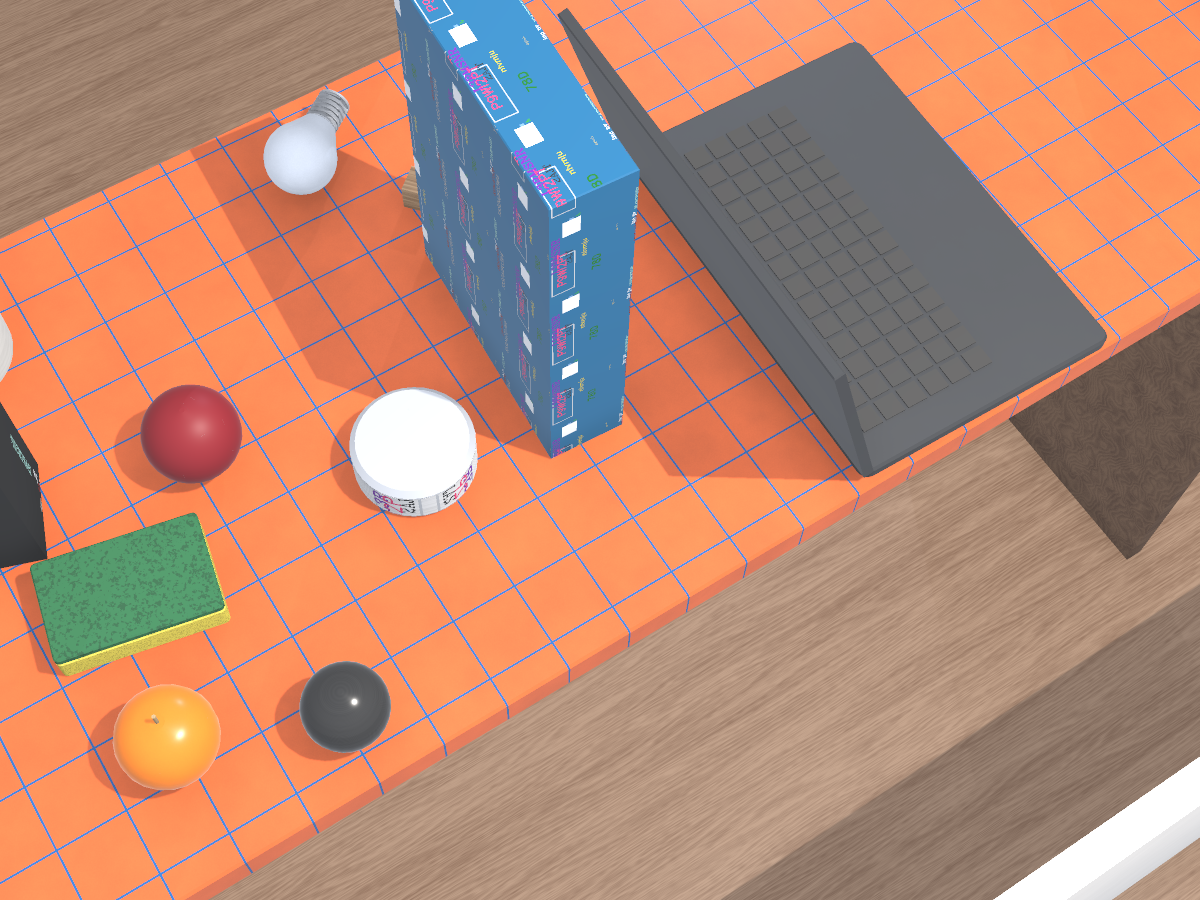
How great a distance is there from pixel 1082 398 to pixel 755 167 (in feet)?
2.376

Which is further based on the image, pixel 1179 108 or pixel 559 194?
pixel 1179 108

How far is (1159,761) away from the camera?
184.5 cm

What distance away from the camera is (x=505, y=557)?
1152 millimetres

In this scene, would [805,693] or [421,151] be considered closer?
[421,151]

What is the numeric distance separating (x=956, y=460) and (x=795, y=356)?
95.8cm

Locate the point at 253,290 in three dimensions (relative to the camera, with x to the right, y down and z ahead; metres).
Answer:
(-0.251, -0.116, 1.244)

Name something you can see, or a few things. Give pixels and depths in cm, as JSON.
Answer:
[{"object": "can", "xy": [413, 451], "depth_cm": 114.8}, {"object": "laptop", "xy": [855, 250], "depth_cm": 125.5}]

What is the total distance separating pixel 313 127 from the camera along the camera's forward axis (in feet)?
4.108

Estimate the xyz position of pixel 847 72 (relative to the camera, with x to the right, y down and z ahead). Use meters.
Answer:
(0.192, -0.293, 1.332)

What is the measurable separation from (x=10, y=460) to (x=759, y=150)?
0.584 m

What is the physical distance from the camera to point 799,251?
4.113 ft

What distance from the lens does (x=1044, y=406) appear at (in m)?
1.945

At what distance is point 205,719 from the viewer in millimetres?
1047

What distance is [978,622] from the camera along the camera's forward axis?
6.279 ft

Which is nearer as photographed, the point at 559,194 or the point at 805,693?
the point at 559,194

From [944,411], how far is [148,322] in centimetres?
56.8

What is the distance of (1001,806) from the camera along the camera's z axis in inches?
71.61
